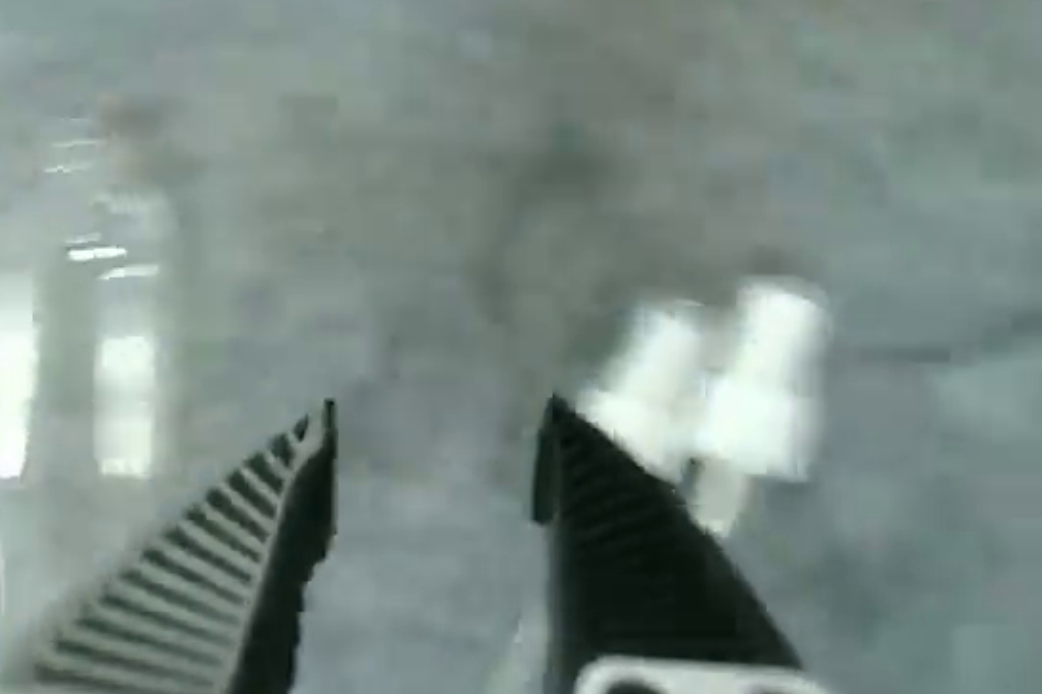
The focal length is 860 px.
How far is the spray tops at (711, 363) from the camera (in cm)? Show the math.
Real size ~ 4.7 cm
Opposite edges: (646, 304), (813, 455)
Size in the image = sqrt((813 - 646)**2 + (455 - 304)**2) = 225 px
Depth = focal length * real size / size in the image = 860 * 4.7 / 225 = 18.0 cm
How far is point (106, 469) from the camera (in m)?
0.20
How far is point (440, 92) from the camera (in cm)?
24.2
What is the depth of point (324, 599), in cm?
19.2
